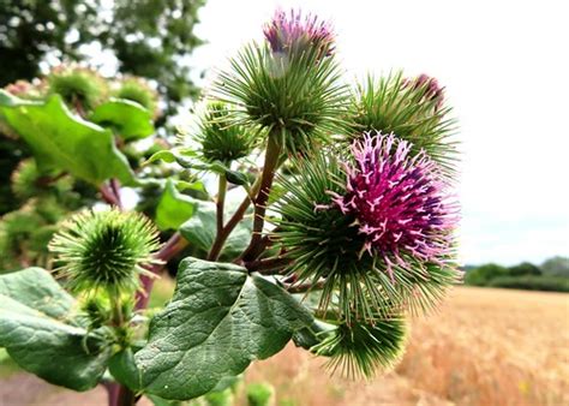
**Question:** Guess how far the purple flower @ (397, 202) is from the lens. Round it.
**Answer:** Roughly 16cm

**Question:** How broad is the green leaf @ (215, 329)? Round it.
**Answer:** Roughly 3cm

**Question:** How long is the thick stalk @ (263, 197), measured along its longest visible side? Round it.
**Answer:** Roughly 3cm

